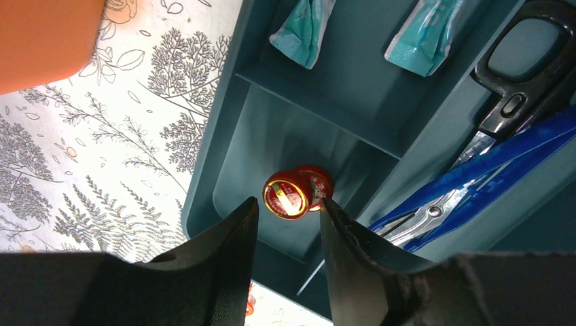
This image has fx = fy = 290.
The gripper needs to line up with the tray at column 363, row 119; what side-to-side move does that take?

3.3 centimetres to the right

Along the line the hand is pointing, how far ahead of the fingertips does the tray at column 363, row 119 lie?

1.9 centimetres

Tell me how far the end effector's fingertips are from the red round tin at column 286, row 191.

0.6 centimetres

